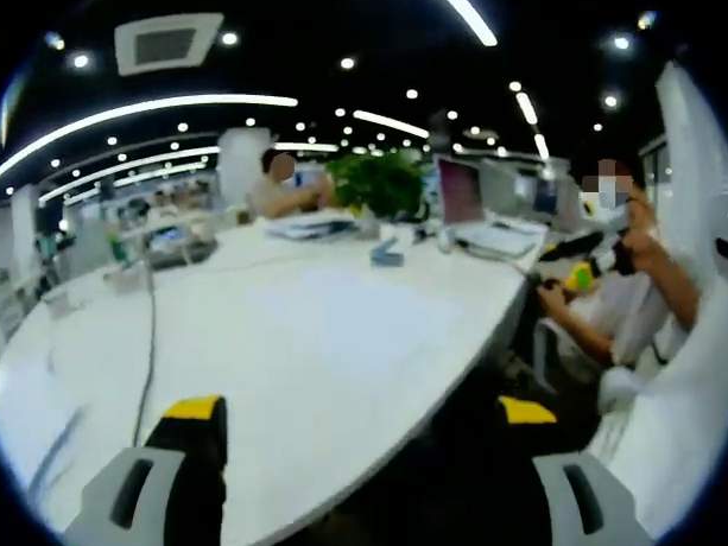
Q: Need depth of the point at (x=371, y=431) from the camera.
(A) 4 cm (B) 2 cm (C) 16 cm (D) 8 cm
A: C
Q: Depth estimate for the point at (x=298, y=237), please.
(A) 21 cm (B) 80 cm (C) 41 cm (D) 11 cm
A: B
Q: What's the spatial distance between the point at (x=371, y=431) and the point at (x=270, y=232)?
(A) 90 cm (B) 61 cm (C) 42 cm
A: A
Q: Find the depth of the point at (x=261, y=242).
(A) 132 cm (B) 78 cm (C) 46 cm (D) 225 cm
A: B
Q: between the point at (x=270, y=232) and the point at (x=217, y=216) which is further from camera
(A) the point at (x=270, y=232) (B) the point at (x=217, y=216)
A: B
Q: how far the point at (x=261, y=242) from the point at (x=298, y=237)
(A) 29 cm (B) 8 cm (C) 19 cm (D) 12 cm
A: D
